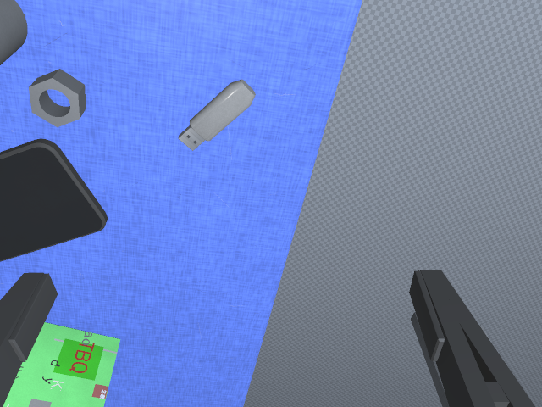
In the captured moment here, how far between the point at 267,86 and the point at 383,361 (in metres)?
1.551

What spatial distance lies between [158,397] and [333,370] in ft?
4.285

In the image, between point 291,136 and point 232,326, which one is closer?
point 291,136

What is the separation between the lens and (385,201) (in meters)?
1.198

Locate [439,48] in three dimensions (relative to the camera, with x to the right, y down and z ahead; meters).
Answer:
(0.347, -0.319, 0.963)

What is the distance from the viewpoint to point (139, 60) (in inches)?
9.89

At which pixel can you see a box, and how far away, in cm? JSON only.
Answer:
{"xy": [65, 370], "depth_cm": 35.5}

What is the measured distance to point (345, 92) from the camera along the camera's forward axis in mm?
1010

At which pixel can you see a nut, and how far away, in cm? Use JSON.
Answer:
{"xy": [49, 106], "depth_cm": 25.7}

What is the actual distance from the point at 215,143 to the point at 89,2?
0.335 ft

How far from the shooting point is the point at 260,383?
66.10 inches

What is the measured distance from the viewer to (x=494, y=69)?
0.997 m

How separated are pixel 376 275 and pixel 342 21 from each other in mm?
1190

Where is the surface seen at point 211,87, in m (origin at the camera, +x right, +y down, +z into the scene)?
(-0.034, -0.066, 0.263)

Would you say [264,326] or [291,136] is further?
[264,326]

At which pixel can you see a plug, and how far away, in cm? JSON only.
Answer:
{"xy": [218, 114], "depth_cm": 26.3}

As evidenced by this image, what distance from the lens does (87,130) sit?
275mm

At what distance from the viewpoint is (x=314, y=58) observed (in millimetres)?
256

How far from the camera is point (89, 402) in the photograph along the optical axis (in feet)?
1.131

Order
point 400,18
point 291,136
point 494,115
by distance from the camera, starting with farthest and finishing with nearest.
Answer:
point 494,115
point 400,18
point 291,136
